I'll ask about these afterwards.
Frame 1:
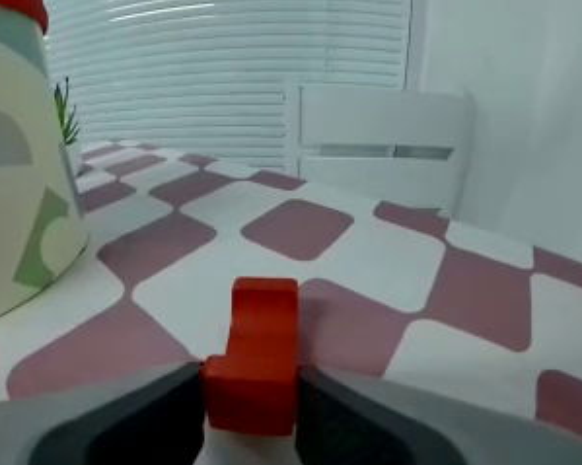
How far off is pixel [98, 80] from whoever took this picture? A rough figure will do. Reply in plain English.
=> It's about 54 cm away.
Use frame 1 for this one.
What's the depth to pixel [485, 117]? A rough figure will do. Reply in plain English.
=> The camera is 52 cm from pixel [485, 117].
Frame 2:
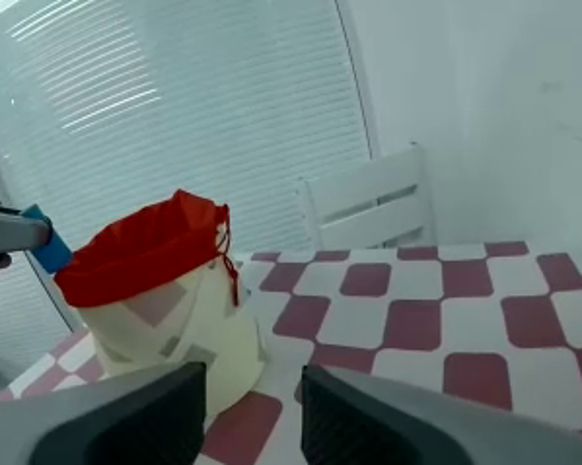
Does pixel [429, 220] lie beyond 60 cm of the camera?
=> yes
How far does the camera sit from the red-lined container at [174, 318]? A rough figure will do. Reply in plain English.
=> Somewhere near 23 cm.
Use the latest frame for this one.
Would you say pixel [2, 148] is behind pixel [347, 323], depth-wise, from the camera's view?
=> yes
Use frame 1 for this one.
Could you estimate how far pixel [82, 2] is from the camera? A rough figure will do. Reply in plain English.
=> That's 45 cm.
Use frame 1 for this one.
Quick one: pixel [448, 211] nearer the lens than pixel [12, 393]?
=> no
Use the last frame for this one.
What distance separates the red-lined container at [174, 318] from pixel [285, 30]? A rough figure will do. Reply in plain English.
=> Estimated: 71 cm.
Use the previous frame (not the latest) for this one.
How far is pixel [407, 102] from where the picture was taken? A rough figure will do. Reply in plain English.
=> 50 cm from the camera.
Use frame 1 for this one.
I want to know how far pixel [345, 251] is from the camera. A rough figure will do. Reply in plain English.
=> It's about 21 cm away.
